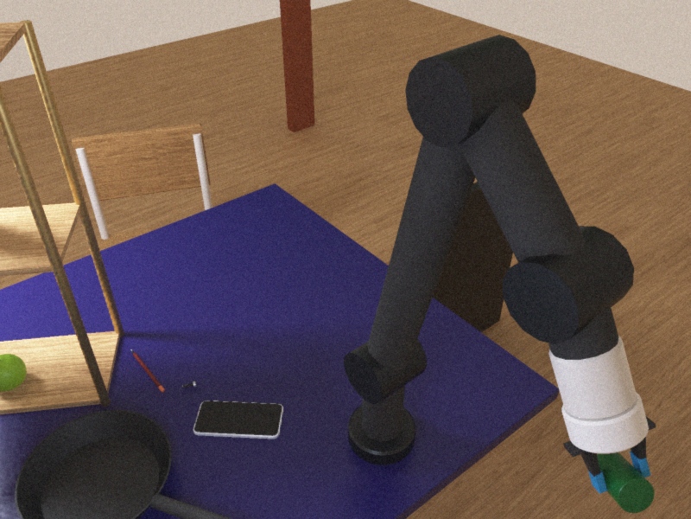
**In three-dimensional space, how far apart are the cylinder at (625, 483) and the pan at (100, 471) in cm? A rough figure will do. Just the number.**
82

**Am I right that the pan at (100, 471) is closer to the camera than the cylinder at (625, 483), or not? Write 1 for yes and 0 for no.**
0

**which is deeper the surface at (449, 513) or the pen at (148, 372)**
surface at (449, 513)

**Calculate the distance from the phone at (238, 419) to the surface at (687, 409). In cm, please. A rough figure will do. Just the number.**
181

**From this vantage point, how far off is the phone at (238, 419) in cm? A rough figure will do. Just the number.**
114

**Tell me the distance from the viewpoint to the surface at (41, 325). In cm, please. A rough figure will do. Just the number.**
135

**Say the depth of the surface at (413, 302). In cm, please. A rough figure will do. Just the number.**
84

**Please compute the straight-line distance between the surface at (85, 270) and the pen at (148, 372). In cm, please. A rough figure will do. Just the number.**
40

